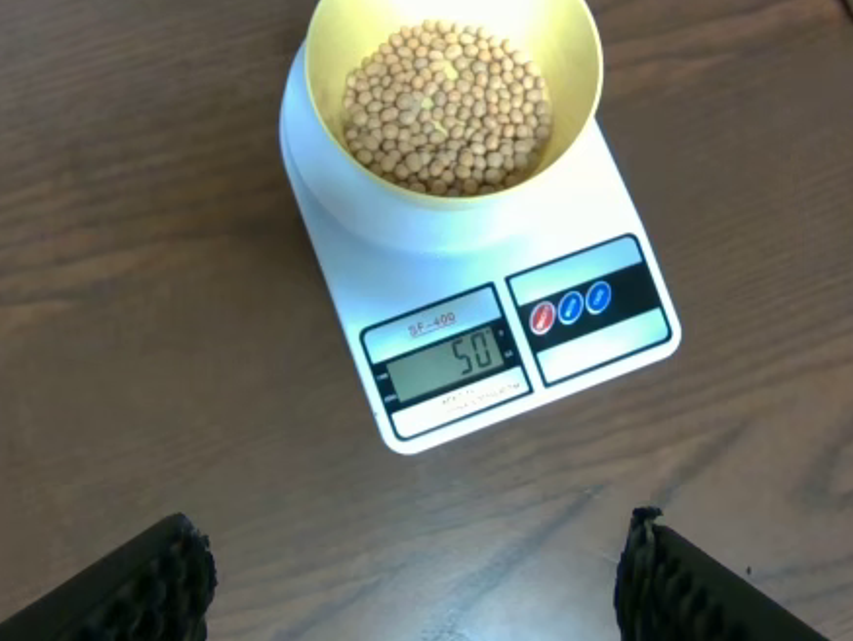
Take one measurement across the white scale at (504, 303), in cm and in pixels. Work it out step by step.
True size: about 15.0 cm
Edge pixels: (321, 266), (612, 156)
Size in the image = sqrt((612 - 321)^2 + (266 - 156)^2) = 311 px
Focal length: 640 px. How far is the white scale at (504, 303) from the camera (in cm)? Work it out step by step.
Depth = focal length * true size / size in the image = 640 * 15.0 / 311 = 30.9 cm
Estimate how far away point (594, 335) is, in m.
0.299
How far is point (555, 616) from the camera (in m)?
0.293
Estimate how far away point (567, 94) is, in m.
0.273
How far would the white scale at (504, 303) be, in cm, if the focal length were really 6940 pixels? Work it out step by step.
Depth = focal length * true size / size in the image = 6940 * 15.0 / 311 = 334.7 cm
